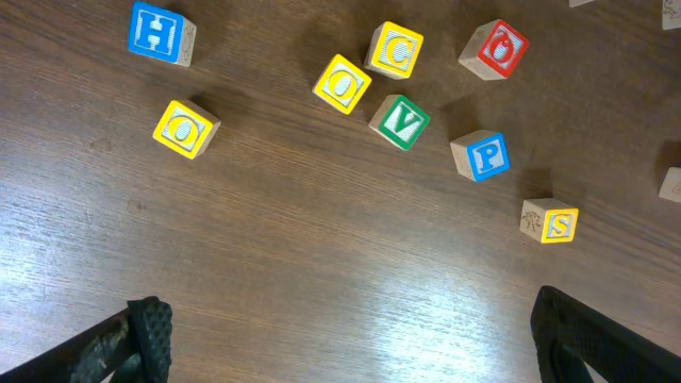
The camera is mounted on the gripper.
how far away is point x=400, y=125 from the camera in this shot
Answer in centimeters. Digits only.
25.2
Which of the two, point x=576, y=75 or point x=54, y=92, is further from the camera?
point x=576, y=75
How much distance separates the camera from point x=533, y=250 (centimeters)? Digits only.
33.1
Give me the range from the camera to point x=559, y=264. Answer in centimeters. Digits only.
33.9
